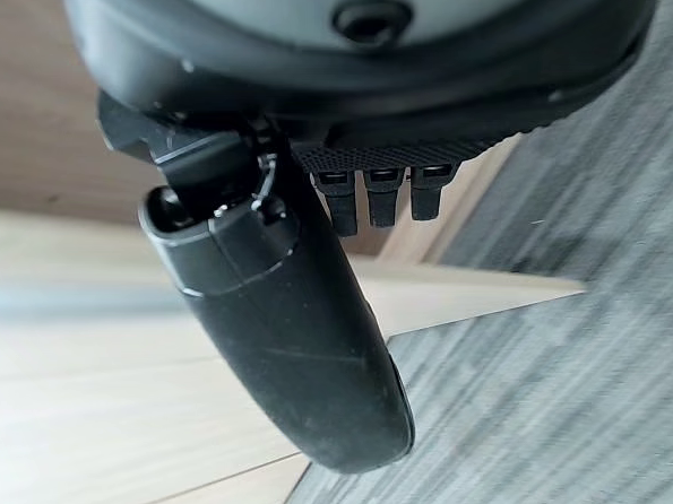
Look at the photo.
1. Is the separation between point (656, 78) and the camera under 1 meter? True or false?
True.
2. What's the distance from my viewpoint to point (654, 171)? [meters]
0.494 meters, roughly.
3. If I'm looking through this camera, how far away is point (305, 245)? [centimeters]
Approximately 5.5 centimeters.
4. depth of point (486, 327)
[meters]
0.648 meters.
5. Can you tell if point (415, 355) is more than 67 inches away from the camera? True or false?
False.
